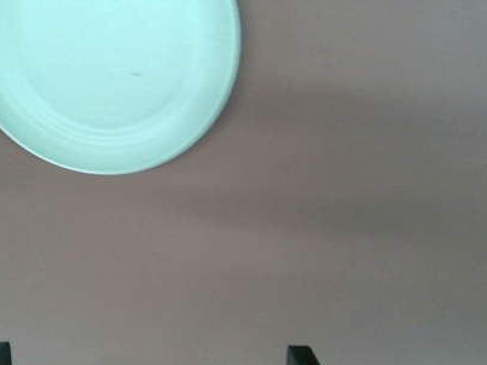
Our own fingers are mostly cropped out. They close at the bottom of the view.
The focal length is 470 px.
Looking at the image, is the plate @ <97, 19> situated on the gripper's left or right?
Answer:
Left.
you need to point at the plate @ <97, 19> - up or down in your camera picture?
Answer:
Up.
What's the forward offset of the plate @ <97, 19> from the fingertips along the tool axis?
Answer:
Roughly 24.9 cm.
